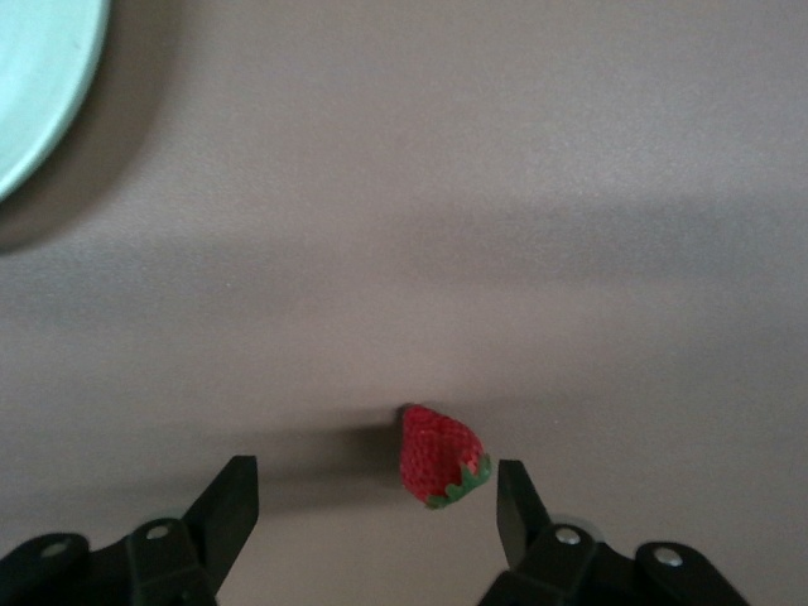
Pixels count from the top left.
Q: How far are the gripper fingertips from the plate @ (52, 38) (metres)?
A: That's about 0.18 m.
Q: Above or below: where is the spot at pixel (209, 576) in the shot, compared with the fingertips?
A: In the shot, the spot at pixel (209, 576) is below the fingertips.
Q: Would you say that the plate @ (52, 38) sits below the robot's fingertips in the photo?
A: No.
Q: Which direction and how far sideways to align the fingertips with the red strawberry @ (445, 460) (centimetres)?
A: About 2 cm to the right, I think.
